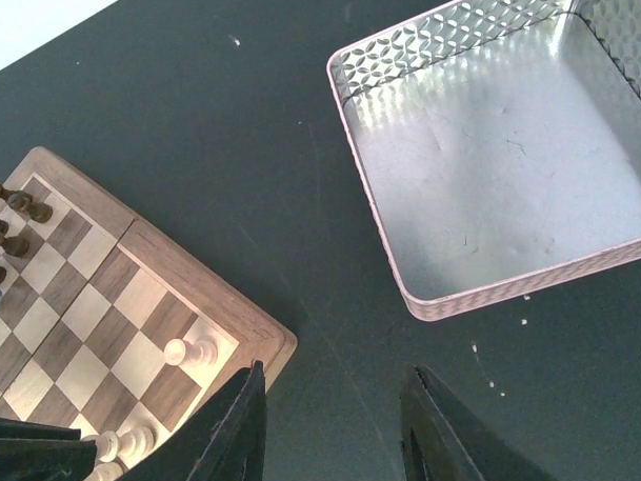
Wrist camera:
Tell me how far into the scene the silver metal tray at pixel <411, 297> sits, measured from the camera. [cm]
~20 cm
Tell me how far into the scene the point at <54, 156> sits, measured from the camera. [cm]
~34 cm
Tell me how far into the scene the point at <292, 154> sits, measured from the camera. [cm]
~30 cm
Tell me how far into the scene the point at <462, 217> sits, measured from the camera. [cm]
~25 cm
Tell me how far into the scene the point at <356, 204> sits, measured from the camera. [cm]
~28 cm
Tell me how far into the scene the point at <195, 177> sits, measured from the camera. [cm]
~32 cm
